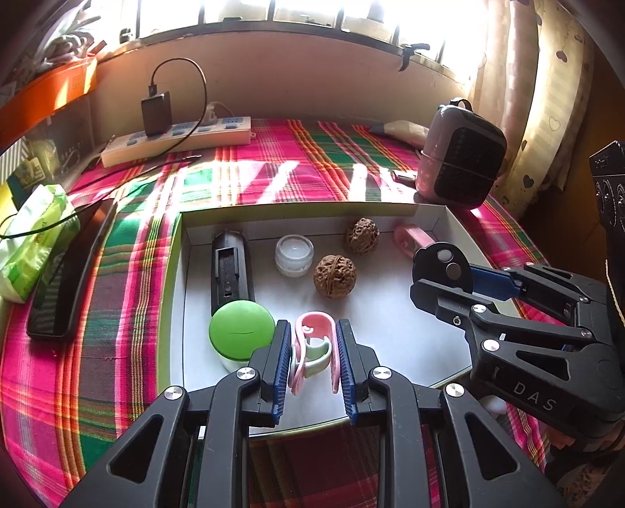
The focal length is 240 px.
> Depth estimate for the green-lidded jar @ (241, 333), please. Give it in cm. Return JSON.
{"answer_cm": 10.7}
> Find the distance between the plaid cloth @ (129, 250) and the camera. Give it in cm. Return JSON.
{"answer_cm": 16.5}
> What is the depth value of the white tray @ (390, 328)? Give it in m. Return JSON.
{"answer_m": 0.156}
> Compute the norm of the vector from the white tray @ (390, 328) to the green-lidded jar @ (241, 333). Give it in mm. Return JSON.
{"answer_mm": 101}
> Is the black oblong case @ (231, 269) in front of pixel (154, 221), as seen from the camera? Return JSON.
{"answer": true}
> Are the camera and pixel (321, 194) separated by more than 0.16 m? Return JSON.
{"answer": true}
